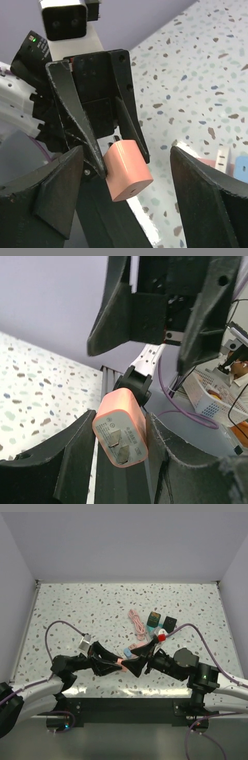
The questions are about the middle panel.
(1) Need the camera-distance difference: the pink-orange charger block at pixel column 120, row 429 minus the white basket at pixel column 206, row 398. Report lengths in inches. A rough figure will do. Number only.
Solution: -25
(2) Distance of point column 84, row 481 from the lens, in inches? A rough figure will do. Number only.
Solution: 4
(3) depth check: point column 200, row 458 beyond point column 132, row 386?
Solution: no
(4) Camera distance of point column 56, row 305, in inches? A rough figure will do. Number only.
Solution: 27
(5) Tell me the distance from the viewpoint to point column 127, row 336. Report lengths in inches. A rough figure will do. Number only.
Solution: 8
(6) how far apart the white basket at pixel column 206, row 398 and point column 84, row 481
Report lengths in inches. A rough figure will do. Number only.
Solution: 29
